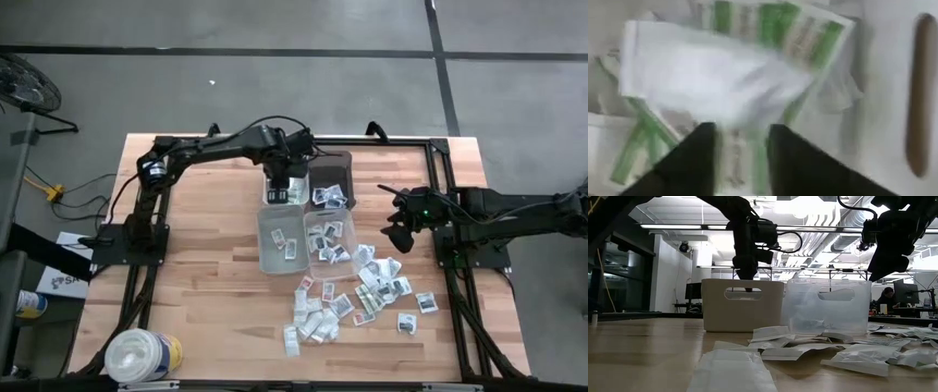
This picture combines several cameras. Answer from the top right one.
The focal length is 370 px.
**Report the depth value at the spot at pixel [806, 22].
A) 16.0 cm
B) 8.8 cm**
A

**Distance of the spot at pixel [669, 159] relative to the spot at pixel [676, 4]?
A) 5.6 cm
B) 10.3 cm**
B

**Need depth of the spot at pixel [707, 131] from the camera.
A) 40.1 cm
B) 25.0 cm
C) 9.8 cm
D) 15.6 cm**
C

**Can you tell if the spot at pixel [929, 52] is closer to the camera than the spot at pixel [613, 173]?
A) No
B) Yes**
B

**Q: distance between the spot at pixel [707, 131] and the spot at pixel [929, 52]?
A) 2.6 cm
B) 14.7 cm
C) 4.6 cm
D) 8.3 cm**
D

